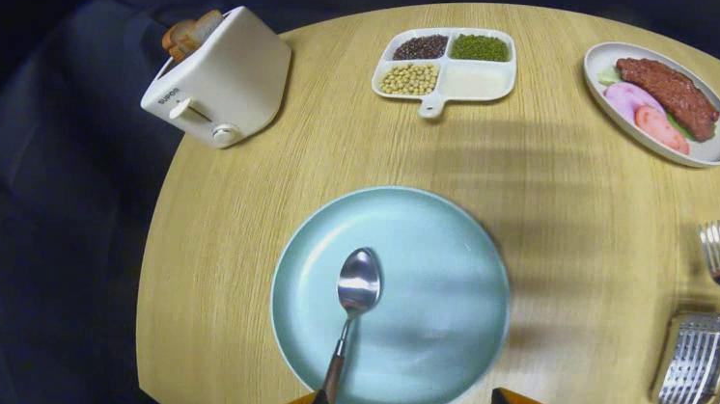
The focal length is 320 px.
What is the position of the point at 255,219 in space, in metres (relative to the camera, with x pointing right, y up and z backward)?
(-0.121, -0.018, -0.354)

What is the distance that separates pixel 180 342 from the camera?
34.0 centimetres

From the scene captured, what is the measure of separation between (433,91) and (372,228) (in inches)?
7.04

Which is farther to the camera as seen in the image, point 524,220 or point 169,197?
point 169,197

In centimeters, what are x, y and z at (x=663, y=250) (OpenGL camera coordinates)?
(26.1, -2.8, -17.9)

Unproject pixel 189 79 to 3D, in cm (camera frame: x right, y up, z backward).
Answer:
(-18.6, 16.4, -28.2)

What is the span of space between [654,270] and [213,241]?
0.475 meters

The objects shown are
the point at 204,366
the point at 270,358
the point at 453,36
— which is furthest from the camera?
the point at 453,36

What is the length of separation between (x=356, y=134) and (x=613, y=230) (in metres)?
0.279

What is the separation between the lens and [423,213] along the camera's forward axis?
0.262 meters

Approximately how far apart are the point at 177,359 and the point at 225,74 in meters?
0.413

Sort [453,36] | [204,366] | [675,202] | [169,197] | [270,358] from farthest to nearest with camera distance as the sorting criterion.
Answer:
[169,197]
[453,36]
[204,366]
[270,358]
[675,202]

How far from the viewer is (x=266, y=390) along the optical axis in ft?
0.878

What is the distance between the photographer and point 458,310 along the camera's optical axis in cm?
22.5

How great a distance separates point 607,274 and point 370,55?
1.369 ft

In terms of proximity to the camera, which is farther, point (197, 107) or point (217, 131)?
point (217, 131)

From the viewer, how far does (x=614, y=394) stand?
0.480 feet

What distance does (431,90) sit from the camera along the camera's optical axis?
321 mm

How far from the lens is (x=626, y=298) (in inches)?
7.05

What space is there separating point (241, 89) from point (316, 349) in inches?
13.17

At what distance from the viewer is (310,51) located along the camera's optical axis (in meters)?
0.469

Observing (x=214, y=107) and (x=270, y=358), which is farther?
(x=214, y=107)

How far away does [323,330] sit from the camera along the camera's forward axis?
26.2 cm
